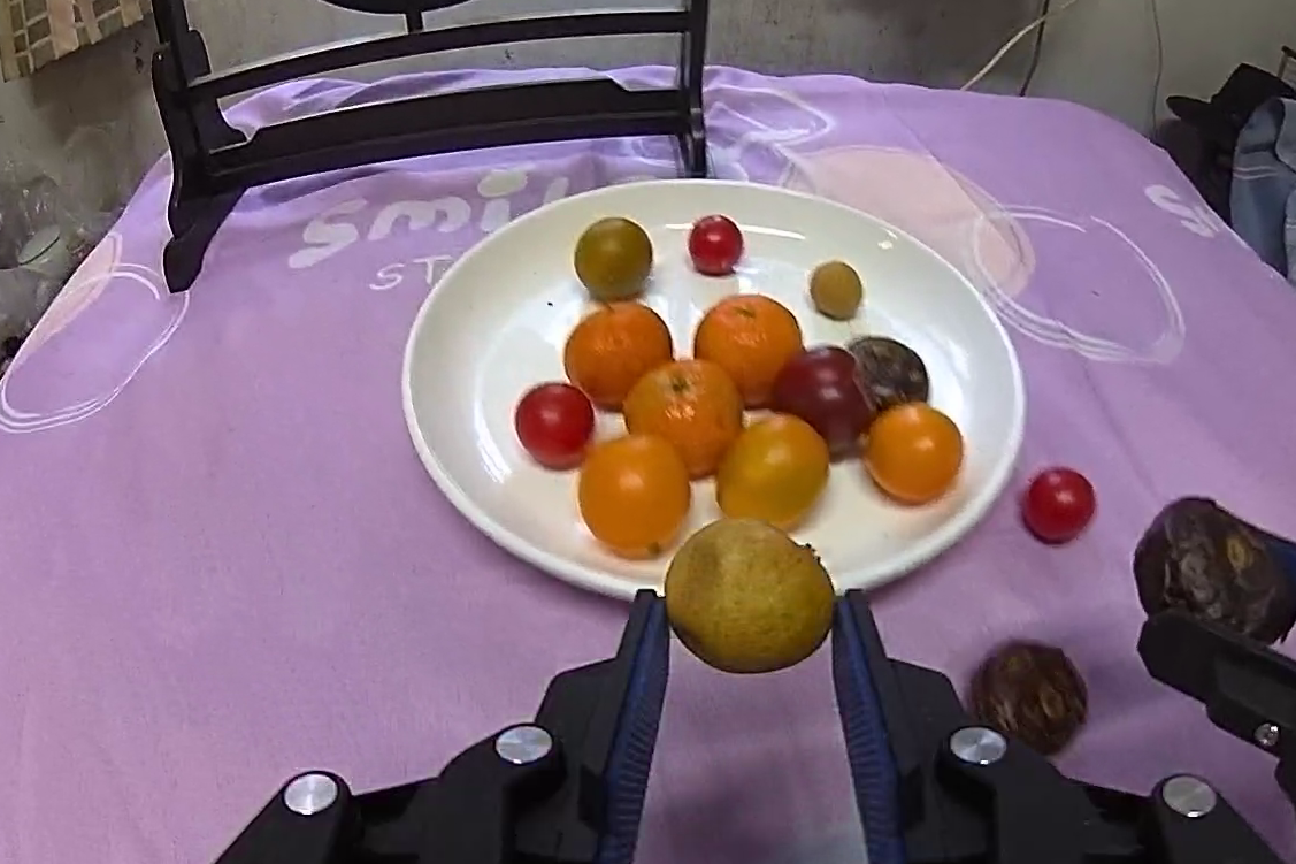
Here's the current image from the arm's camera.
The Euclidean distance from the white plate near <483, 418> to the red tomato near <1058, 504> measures two hundred thirty-one millimetres.
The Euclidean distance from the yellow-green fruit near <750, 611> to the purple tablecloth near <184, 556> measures two hundred fifty-two millimetres.
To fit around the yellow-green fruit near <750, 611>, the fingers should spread thirty millimetres.
